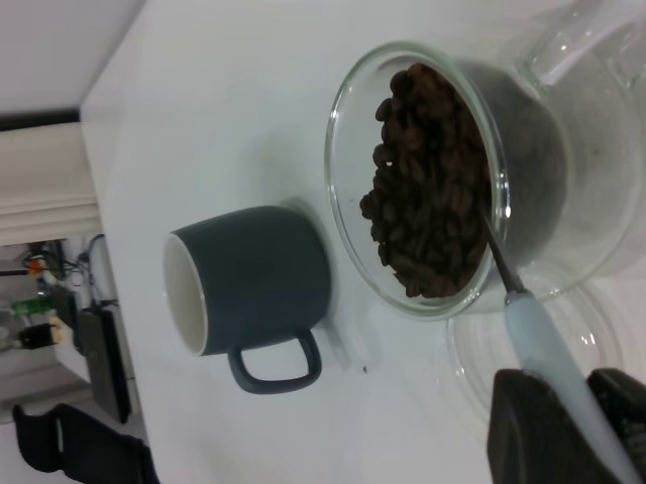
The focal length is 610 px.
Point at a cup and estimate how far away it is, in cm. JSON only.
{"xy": [247, 277], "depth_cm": 36.3}
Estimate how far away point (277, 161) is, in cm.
43.3
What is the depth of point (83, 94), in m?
0.870
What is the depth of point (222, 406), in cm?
63.8
